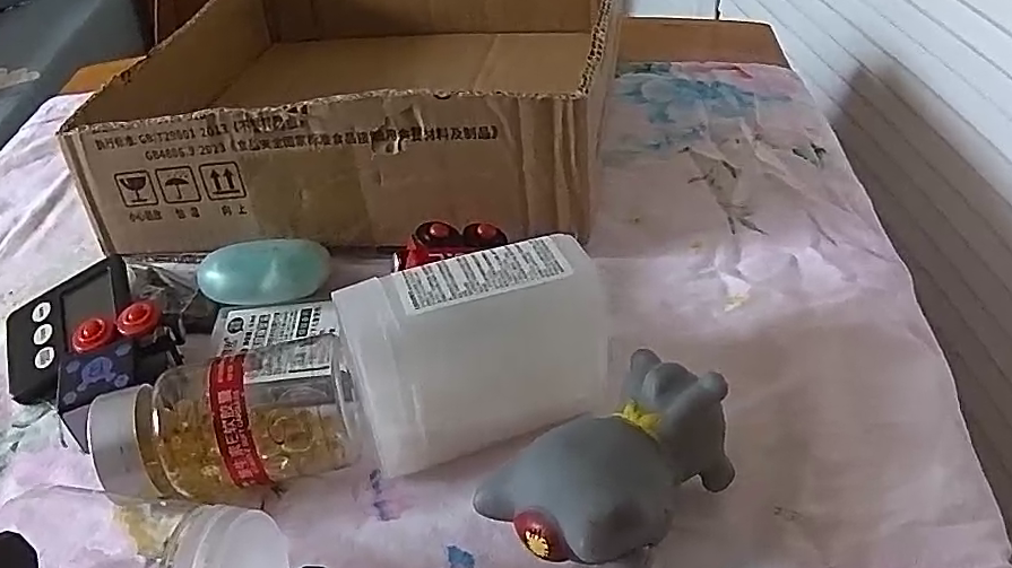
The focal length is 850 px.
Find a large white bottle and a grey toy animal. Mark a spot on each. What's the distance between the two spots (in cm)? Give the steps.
Large white bottle: pixel (489, 347), depth ~ 25.6 cm
Grey toy animal: pixel (624, 471), depth ~ 23.6 cm
Offset in the image plane ~ 5.5 cm
Depth offset = 25.6 - 23.6 = 2.0 cm
Straight-line distance = sqrt(offset in the image plane**2 + depth offset**2) = sqrt(5.5**2 + 2.0**2) = 5.9 cm
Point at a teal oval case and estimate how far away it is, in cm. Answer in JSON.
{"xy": [265, 271], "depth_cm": 32.4}
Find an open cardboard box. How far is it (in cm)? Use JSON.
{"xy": [342, 166], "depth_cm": 33.5}
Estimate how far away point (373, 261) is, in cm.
36.7
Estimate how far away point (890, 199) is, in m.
0.627
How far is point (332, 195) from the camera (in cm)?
34.6
